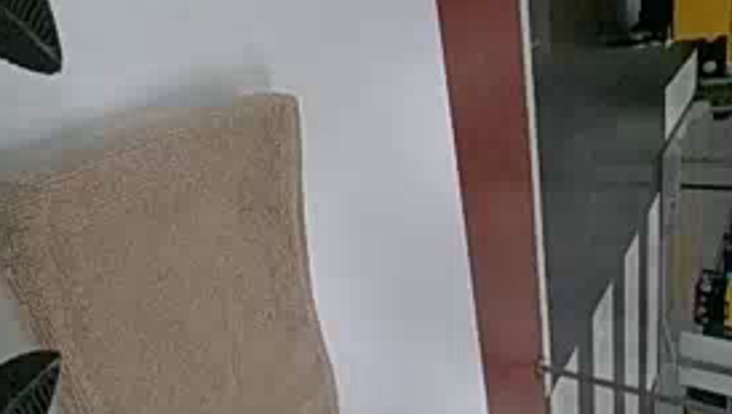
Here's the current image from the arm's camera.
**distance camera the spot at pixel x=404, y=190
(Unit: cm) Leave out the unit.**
51.0

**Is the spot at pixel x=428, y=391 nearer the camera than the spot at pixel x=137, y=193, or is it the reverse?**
spot at pixel x=137, y=193

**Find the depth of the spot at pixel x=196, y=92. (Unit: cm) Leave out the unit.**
32.0

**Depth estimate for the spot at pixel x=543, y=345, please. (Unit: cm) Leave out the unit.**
358.9

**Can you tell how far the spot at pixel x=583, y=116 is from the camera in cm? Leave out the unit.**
392.5

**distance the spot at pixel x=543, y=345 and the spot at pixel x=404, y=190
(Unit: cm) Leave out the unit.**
334.4

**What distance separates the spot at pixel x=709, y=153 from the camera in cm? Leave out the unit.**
795.6

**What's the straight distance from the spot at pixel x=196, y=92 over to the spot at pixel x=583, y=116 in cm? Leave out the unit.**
392.7

